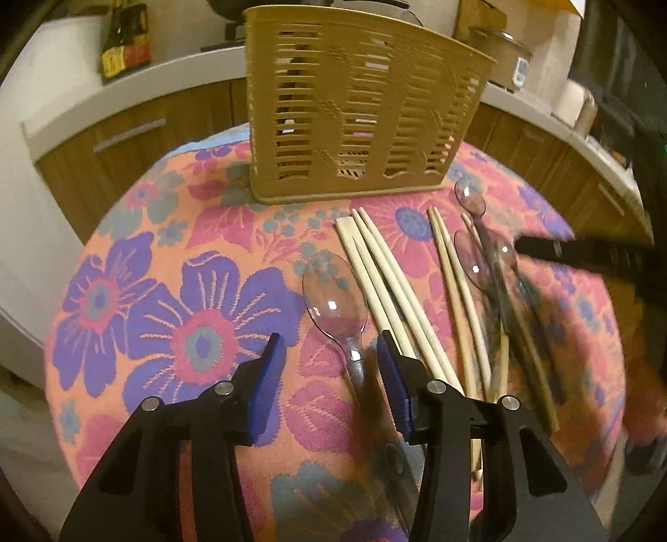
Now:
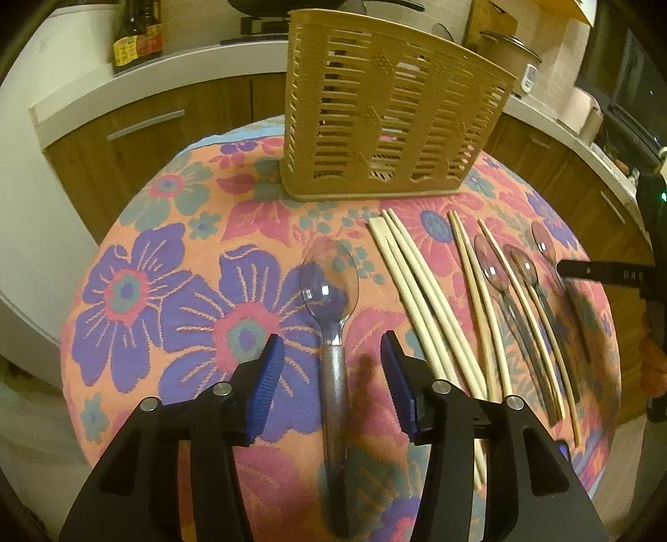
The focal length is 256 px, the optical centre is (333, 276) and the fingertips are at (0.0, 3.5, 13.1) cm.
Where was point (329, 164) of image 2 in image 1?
[294, 164]
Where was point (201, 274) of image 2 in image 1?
[164, 282]
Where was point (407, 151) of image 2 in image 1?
[377, 145]
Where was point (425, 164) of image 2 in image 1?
[398, 158]
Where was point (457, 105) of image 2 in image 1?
[427, 92]
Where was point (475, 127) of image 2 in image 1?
[452, 115]
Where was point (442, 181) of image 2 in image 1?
[421, 176]
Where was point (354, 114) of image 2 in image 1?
[313, 109]
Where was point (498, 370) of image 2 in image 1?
[480, 380]
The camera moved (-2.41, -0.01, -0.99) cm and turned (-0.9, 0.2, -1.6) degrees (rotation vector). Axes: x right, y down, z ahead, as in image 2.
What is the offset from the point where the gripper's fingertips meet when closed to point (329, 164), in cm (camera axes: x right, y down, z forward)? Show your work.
Same point in image 1: (294, 164)
Lens distortion: too large to triangulate
Estimated depth ≈ 17.8 cm
Right of the camera ≈ -0.3 cm
Down from the camera ≈ -8.3 cm
Offset = (right, down, depth) − fingertips = (-0.3, -8.3, 17.8) − (0.0, 3.5, 13.1) = (-0.3, -11.8, 4.7) cm
Between the fingers? no
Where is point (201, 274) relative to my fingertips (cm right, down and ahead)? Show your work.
Same point in image 1: (164, 282)
Lens distortion: too large to triangulate
Estimated depth ≈ 14.8 cm
Right of the camera ≈ -8.4 cm
Down from the camera ≈ -0.1 cm
Offset = (right, down, depth) − fingertips = (-8.4, -0.1, 14.8) − (0.0, 3.5, 13.1) = (-8.4, -3.6, 1.7) cm
Between the fingers? no
